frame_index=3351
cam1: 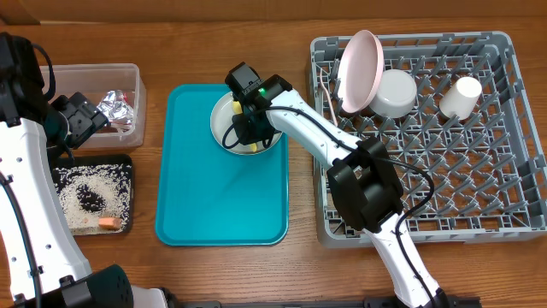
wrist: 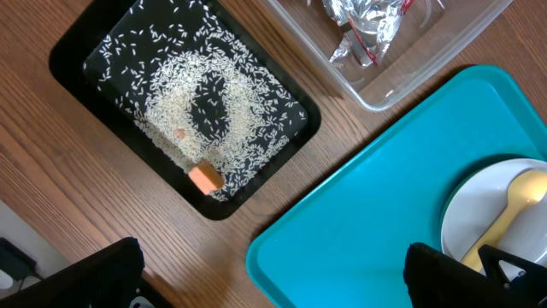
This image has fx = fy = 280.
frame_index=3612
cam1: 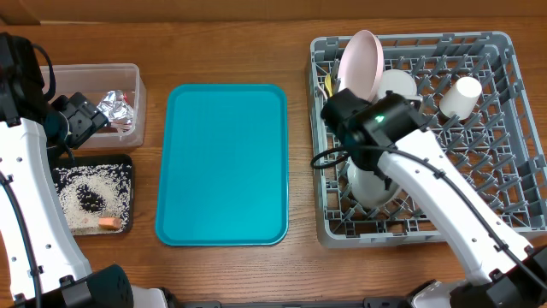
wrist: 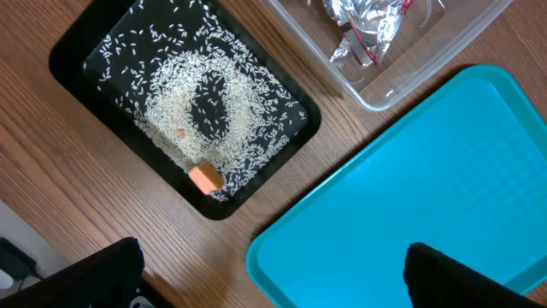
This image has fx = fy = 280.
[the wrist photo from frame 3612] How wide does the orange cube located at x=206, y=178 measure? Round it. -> Something like 4 cm.
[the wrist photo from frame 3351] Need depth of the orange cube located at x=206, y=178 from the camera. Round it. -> It's about 32 cm away.
